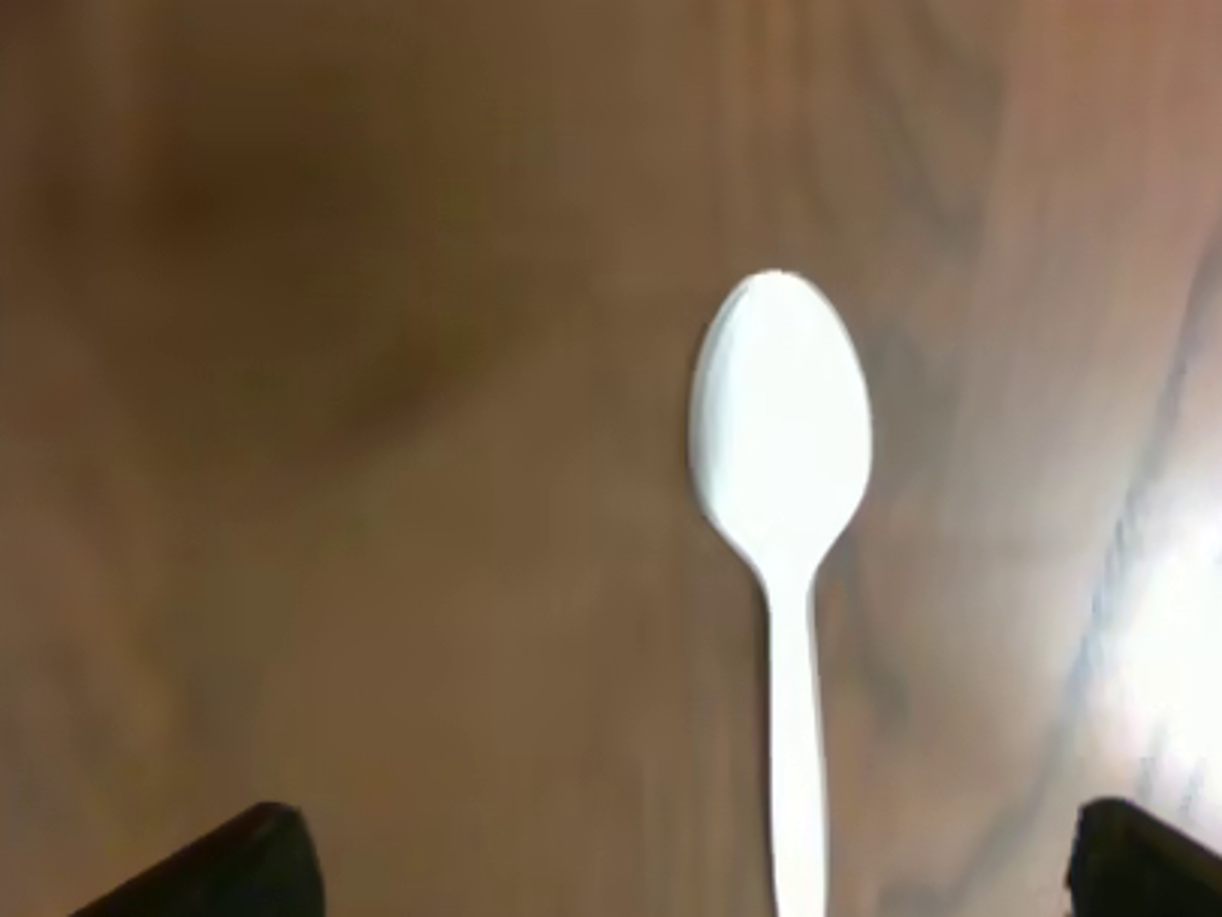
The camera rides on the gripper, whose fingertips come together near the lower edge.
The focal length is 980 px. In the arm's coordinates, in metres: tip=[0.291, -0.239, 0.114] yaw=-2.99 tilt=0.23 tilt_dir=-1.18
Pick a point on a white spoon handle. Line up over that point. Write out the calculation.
White spoon handle: at (789, 601)
Spot straight below the gripper: (711, 565)
Offset right in the image ≈ 0.017 m
Offset up in the image ≈ -0.008 m
Image right, in the arm's axes = (cos(yaw), sin(yaw)) = (cos(-2.99), sin(-2.99)) = (-0.989, -0.151)
Image up, in the arm's axes = (-sin(yaw), cos(yaw)) = (0.151, -0.989)
Move = offset right * image right + offset up * image up = 0.017 * (-0.989, -0.151) + (-0.008) * (0.151, -0.989) = (-0.018, 0.005) m
New position = tip + move = (0.291, -0.239) + (-0.018, 0.005) = (0.273, -0.234) m
Length of the move = sqrt((-0.018)^2 + 0.005^2) = 0.019 m
Lined up before moving (within 0.02 m)? 0.019 < 0.02, so yes
